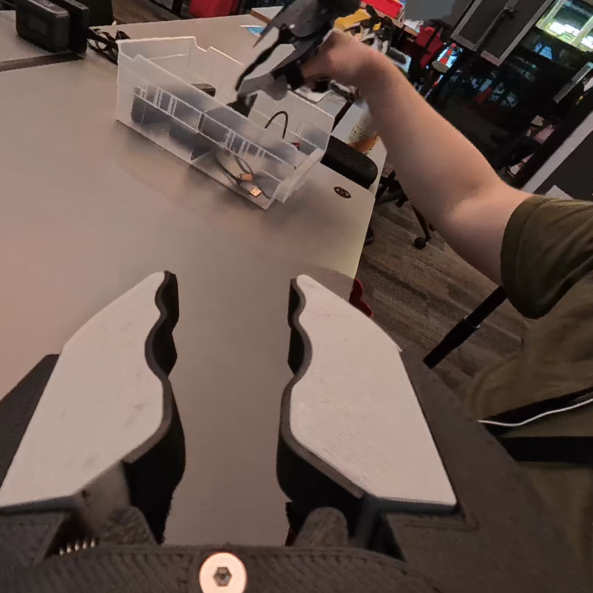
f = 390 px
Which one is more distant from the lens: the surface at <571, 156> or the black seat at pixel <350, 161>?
black seat at pixel <350, 161>
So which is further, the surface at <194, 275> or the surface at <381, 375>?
surface at <194, 275>
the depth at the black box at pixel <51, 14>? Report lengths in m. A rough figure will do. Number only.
0.58
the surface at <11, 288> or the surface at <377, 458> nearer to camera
surface at <377, 458>
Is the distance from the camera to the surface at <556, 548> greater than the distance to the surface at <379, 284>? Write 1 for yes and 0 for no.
0
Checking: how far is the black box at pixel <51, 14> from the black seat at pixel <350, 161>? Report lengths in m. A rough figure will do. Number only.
0.59
